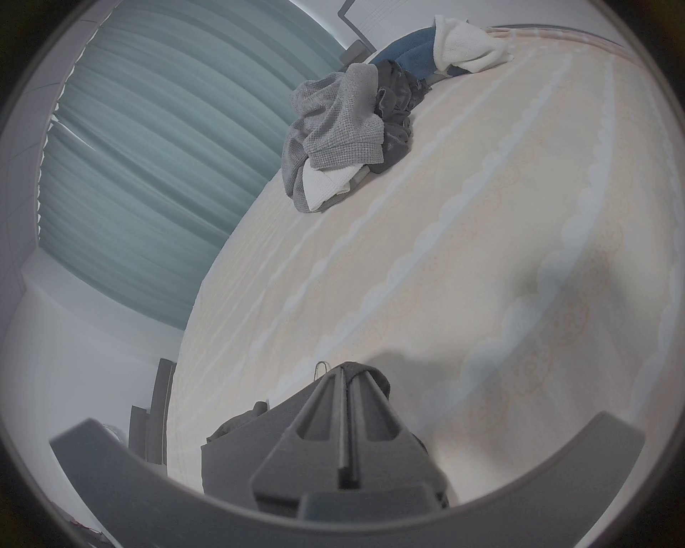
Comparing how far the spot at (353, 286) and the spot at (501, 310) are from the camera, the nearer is the spot at (501, 310).
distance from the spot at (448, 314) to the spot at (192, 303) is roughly 2407 mm
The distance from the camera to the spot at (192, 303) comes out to 1725 mm.
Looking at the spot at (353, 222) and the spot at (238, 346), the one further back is the spot at (238, 346).
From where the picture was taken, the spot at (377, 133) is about 162 mm away.
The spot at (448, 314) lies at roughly 91 mm from the camera.
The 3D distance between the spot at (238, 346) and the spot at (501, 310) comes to 311 mm.
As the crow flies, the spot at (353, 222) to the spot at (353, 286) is 74 mm.
